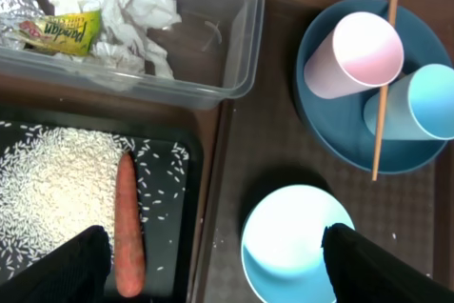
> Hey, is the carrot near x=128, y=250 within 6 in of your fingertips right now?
no
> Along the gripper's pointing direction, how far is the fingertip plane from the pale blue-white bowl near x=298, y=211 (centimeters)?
Roughly 19.6 cm.
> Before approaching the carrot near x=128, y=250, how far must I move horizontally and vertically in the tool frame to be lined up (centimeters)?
7.9 cm to the left; 15.0 cm down.
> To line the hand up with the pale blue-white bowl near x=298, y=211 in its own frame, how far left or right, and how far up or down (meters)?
0.092 m to the right; 0.155 m down.
